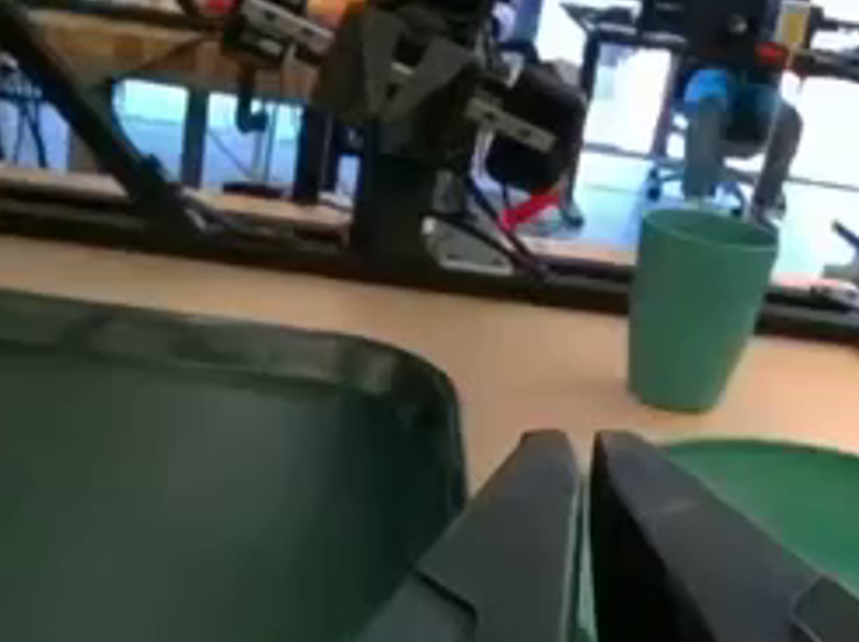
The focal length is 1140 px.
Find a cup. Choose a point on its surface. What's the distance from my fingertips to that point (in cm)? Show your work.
Where the fingertips would meet: pixel (606, 500), depth ≈ 10.9 cm
Cup: pixel (707, 252), depth ≈ 61.0 cm
Forward = object depth − fingertip depth = 61.0 − 10.9 = 50.1 cm
Right of the fingertips ≈ 10.3 cm
Down from the fingertips ≈ -4.7 cm
Total distance = √(forward² + right² + down²) = √(50.1² + 10.3² + (-4.7)²) = 51.4 cm
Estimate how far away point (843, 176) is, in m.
5.008
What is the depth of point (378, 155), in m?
0.738
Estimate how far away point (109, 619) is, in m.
0.392
